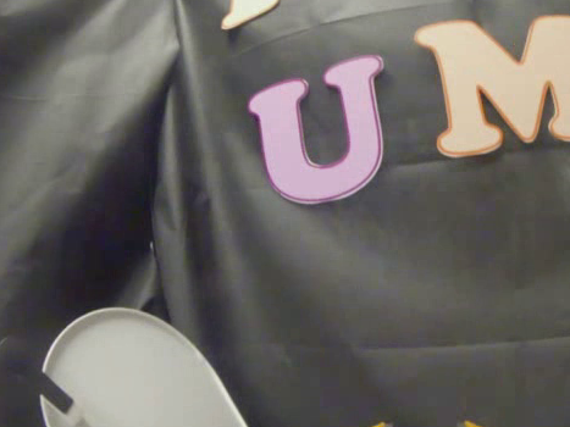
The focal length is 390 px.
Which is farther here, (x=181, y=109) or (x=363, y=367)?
(x=181, y=109)

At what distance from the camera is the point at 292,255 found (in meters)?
0.741

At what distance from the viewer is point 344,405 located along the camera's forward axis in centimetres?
63.8

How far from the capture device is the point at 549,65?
56.3 cm

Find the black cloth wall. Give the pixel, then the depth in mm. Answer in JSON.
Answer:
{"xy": [490, 289], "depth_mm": 551}

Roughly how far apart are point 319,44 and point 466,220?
56.3cm

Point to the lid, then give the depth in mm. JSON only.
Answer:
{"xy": [143, 423], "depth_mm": 457}

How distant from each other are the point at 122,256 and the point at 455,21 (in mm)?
881

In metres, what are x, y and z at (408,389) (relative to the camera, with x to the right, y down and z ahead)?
(0.191, 0.346, 0.585)

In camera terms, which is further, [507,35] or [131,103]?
[131,103]

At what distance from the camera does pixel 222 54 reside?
0.980m

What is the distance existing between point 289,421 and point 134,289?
44.3cm

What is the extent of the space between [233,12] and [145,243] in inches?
29.97

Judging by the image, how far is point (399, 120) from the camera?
0.687 metres

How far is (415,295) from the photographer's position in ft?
2.003

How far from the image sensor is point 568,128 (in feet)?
1.736

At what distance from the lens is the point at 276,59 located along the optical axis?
87.4 centimetres

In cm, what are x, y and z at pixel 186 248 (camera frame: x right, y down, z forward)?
(-22.5, 8.1, 85.7)

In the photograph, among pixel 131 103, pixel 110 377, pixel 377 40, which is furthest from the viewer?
pixel 131 103
